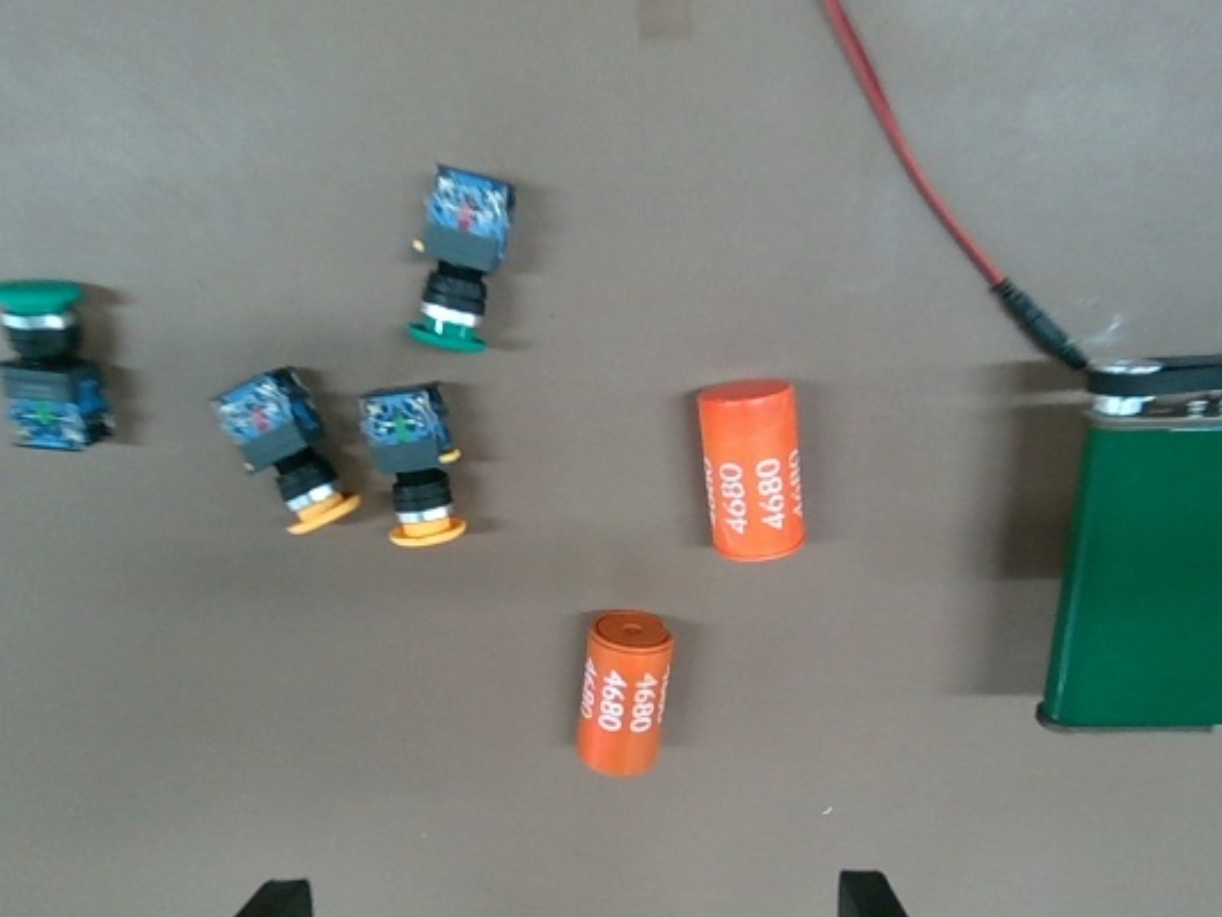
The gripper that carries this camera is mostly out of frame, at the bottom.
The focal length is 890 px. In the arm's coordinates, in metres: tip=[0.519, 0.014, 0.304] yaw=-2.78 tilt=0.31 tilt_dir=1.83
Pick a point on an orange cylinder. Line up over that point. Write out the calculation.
Orange cylinder: at (750, 418)
Where the gripper would land: (634, 440)
Error right in the image ≈ 0.055 m
Error up in the image ≈ 0.021 m
Image right, in the arm's axes = (cos(yaw), sin(yaw)) = (cos(-2.78), sin(-2.78)) = (-0.935, -0.354)
Image up, in the arm's axes = (-sin(yaw), cos(yaw)) = (0.354, -0.935)
Move = error right * image right + error up * image up = 0.055 * (-0.935, -0.354) + 0.021 * (0.354, -0.935) = (-0.044, -0.039) m
Target = tip + move = (0.519, 0.014) + (-0.044, -0.039) = (0.475, -0.025) m
Length of the move = sqrt((-0.044)^2 + (-0.039)^2) = 0.059 m
Already lined up (within 0.02 m)? 0.059 >= 0.02, so no
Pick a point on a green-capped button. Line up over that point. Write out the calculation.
Green-capped button: at (21, 296)
Where the gripper would land: (634, 440)
Error right in the image ≈ -0.282 m
Error up in the image ≈ 0.080 m
Image right, in the arm's axes = (cos(yaw), sin(yaw)) = (cos(-2.78), sin(-2.78)) = (-0.935, -0.354)
Image up, in the arm's axes = (-sin(yaw), cos(yaw)) = (0.354, -0.935)
Move = error right * image right + error up * image up = -0.282 * (-0.935, -0.354) + 0.080 * (0.354, -0.935) = (0.292, 0.025) m
Target = tip + move = (0.519, 0.014) + (0.292, 0.025) = (0.811, 0.039) m
Length of the move = sqrt(0.292^2 + 0.025^2) = 0.293 m
Already lined up (within 0.02 m)? 0.293 >= 0.02, so no
